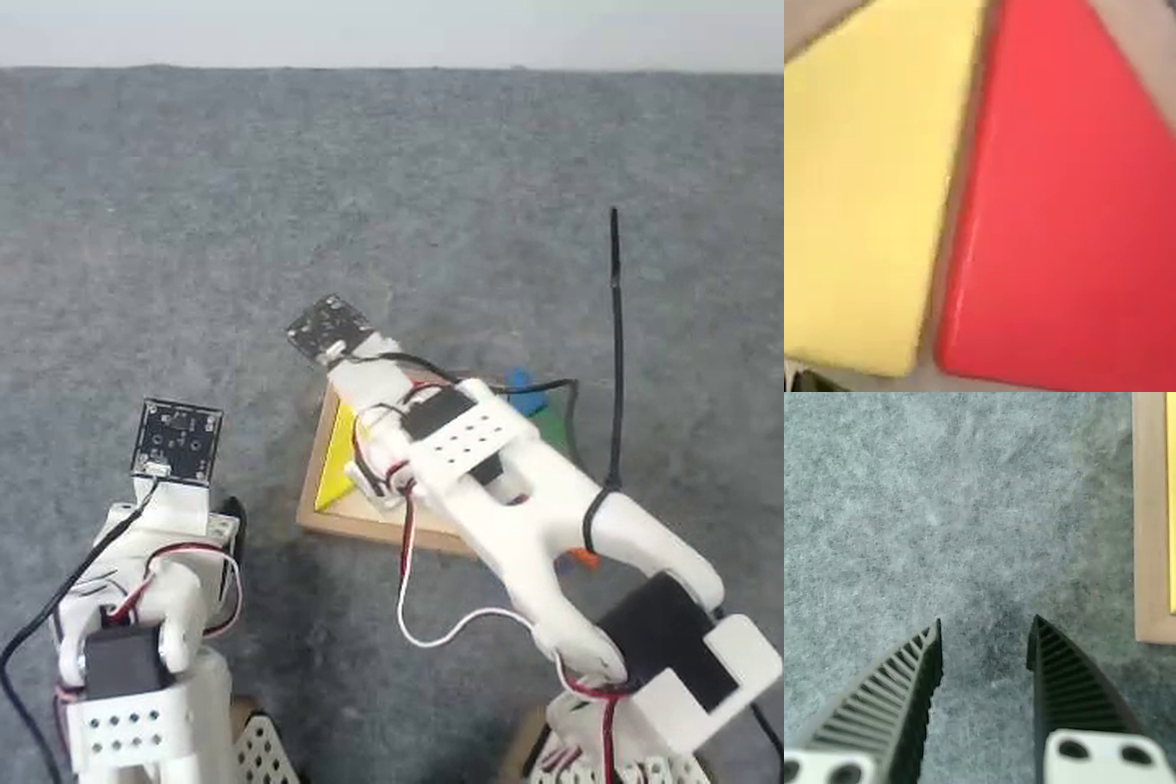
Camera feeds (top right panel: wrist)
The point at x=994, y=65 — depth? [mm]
129mm
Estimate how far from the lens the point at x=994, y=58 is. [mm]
129mm
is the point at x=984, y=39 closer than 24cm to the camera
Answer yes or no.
yes
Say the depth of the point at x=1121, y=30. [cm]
13.3cm
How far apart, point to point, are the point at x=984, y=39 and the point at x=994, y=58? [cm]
0.4cm
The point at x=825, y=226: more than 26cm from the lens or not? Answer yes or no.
no
